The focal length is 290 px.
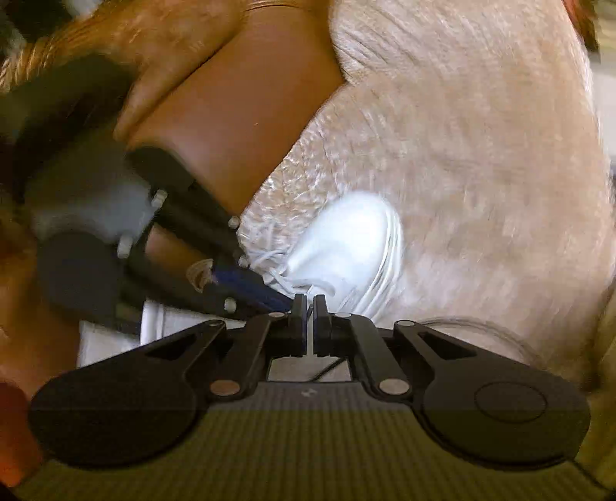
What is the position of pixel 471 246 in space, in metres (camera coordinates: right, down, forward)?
(0.148, 0.002, 0.238)

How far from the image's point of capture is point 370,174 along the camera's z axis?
362 mm

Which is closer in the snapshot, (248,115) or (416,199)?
(416,199)

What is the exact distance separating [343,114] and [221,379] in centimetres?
51.1

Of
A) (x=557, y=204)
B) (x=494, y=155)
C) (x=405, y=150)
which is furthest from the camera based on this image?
(x=405, y=150)

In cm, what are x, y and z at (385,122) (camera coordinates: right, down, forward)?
(11.4, -18.8, 40.7)

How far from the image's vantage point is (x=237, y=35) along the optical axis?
0.49 meters

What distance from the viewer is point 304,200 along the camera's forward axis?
0.41 m

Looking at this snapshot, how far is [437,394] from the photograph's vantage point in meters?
0.06

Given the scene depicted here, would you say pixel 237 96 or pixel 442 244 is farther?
pixel 237 96

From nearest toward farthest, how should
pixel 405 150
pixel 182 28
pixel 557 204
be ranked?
1. pixel 557 204
2. pixel 405 150
3. pixel 182 28

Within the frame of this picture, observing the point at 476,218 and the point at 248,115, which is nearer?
the point at 476,218

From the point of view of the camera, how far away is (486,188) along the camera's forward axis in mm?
257

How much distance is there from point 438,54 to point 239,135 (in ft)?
1.35

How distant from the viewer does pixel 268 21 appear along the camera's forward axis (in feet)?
1.68

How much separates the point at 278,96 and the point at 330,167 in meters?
0.22

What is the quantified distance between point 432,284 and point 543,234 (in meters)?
0.12

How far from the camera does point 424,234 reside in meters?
0.27

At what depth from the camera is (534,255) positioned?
0.20 m

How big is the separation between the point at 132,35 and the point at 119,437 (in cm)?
69.2

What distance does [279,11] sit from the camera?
51.8 cm

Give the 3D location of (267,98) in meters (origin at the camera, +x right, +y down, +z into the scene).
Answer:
(-0.086, -0.281, 0.503)

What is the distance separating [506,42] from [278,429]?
0.59m
